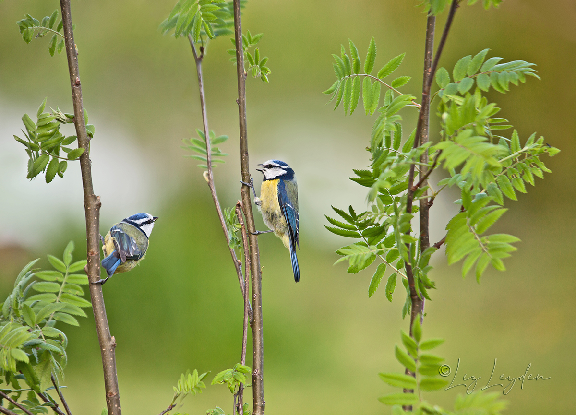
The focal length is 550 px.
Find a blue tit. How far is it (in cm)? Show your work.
Location: (280, 206)
Endpoints: (271, 160), (296, 282)
Apparent size = sqrt((296 - 271)^2 + (282 - 160)^2) = 125 px
Actual size: about 11.0 cm
Depth = focal length * actual size / apparent size = 550 * 11.0 / 125 = 48.4 cm
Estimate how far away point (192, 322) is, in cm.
64.1
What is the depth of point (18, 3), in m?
0.639
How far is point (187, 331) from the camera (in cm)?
63.7
